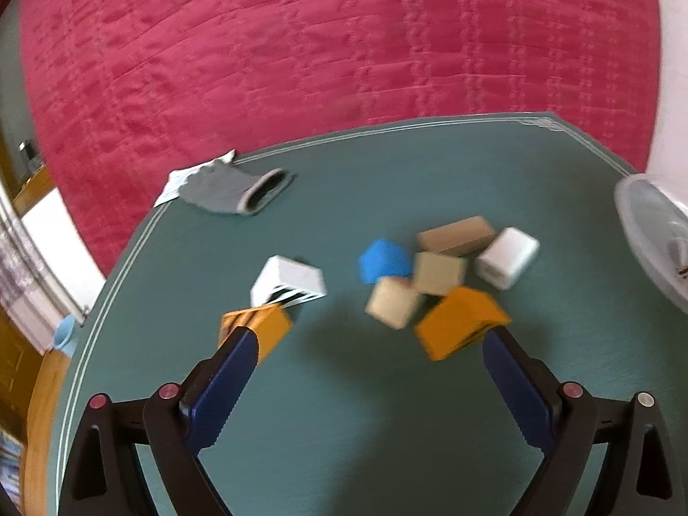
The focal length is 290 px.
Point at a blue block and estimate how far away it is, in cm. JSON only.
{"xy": [384, 259], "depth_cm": 21.7}
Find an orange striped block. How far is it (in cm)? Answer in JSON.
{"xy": [459, 327], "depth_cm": 16.4}
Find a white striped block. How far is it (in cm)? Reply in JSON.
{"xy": [289, 281], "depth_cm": 20.8}
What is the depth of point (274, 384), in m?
0.168
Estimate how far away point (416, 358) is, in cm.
17.3
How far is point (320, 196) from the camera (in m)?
0.333
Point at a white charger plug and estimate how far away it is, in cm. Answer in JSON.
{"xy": [508, 257], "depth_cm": 19.8}
